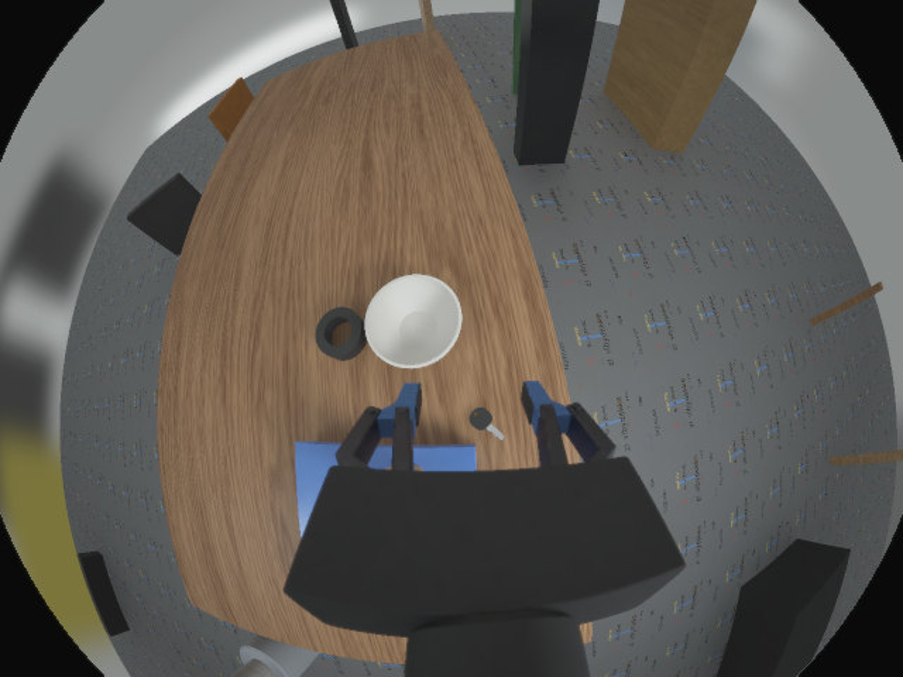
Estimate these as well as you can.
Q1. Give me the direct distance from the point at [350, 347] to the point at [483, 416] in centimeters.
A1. 14.4 cm

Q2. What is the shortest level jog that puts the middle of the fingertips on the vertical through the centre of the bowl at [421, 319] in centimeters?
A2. 9.3 cm

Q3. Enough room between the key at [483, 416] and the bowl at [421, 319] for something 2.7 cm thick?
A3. Yes

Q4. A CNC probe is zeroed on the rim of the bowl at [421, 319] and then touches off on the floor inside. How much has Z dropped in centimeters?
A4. 3.0 cm

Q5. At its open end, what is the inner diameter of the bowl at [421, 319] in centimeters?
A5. 8.6 cm

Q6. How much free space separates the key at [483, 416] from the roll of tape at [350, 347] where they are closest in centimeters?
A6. 12.8 cm

